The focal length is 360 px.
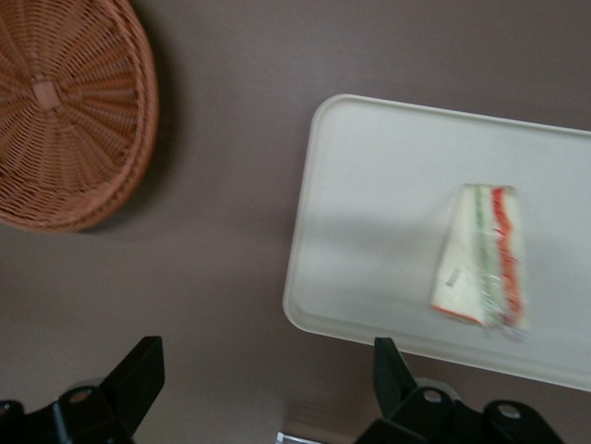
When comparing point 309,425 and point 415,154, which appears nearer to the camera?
point 415,154

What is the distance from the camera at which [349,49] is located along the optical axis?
1.158 feet

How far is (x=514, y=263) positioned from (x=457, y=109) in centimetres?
17.0

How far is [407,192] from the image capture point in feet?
1.23

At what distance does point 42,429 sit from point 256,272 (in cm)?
32.6

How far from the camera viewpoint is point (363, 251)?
0.40 m

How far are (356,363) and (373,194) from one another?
205 millimetres

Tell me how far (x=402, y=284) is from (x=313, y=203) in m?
0.13

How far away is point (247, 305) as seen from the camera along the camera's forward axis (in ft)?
1.43

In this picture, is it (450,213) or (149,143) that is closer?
(149,143)

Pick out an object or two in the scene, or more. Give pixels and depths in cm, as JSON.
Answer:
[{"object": "round brown wicker basket", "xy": [64, 102], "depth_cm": 39.4}, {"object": "cream tray", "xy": [369, 221], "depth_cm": 38.8}, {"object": "sandwich", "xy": [481, 259], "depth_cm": 37.8}]

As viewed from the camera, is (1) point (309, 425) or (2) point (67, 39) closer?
(2) point (67, 39)

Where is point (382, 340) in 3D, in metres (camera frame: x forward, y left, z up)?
(0.139, -0.033, -0.044)

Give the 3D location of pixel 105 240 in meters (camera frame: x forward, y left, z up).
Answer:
(0.441, 0.238, -0.016)

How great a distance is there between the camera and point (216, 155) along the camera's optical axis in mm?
397

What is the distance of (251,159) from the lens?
1.289 feet

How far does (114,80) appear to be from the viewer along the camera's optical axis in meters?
0.38

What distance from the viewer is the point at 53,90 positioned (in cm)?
39.2
